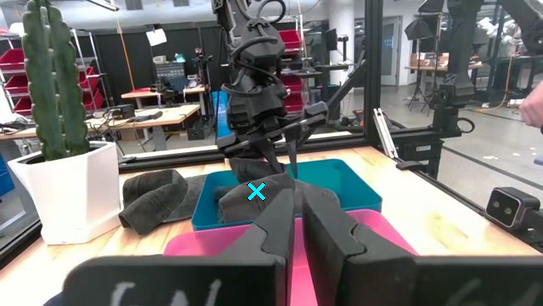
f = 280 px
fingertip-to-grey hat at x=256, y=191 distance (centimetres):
27.3
